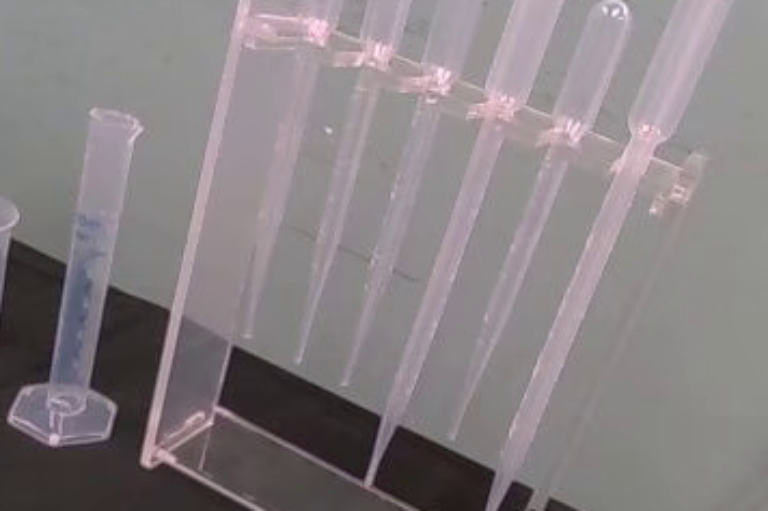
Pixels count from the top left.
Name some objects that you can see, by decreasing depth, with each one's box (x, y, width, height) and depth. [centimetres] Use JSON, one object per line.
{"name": "plastic transfer pipette", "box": [9, 110, 133, 336], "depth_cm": 35.2}
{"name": "plastic transfer pipette", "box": [449, 0, 181, 438], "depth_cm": 25.8}

